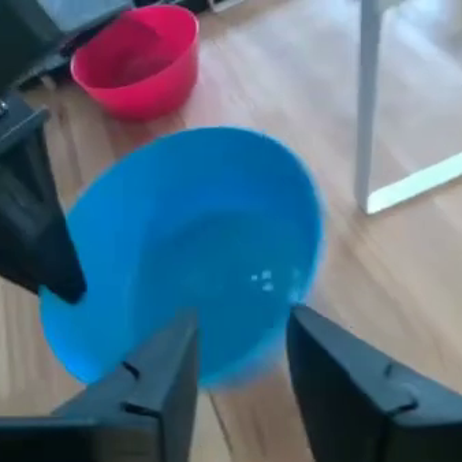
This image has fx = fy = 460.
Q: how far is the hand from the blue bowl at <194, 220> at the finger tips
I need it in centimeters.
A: 9.4
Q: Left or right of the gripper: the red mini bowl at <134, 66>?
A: left
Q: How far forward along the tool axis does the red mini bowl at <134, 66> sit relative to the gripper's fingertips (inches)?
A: 15.1
